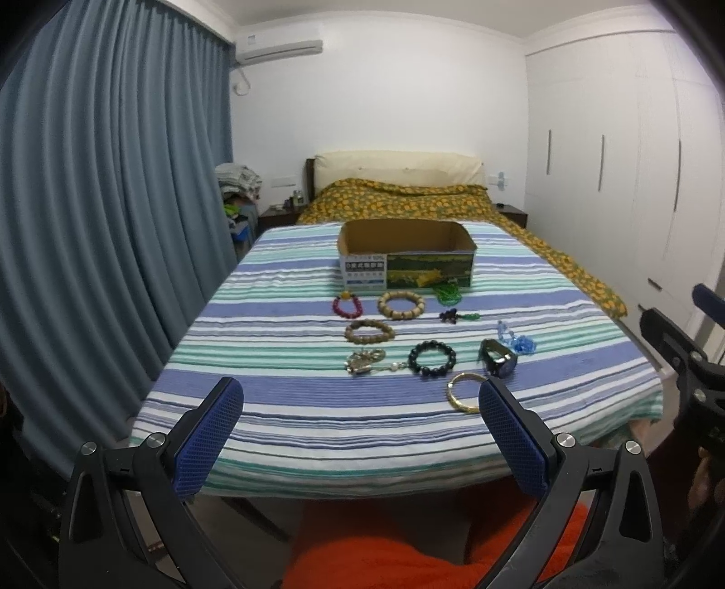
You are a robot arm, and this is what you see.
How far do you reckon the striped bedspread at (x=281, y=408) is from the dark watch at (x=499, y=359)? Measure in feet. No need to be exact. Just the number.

1

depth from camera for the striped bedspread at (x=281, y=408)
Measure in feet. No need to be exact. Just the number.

1

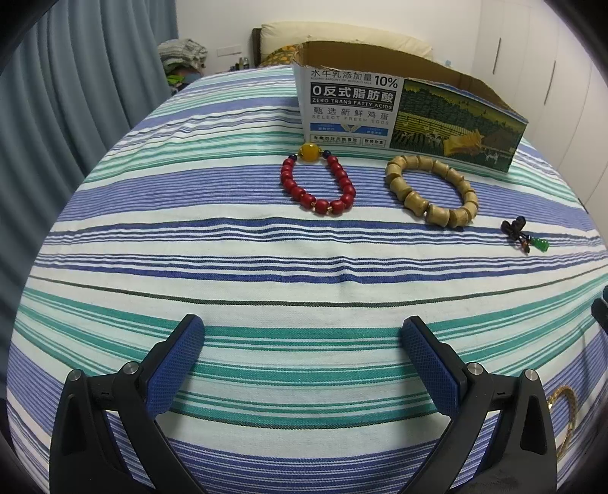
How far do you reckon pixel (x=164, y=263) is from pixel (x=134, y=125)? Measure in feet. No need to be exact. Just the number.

6

